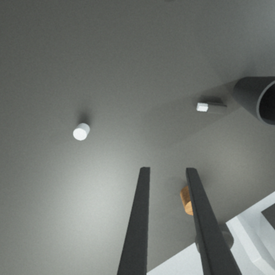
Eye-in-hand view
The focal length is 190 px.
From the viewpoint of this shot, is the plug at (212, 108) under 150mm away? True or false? false
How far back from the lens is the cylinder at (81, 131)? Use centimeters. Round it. approximately 30cm
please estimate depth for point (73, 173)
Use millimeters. approximately 361mm
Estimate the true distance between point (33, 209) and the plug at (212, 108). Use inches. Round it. approximately 15in
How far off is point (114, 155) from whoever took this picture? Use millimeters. approximately 346mm
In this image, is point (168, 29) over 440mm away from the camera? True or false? false
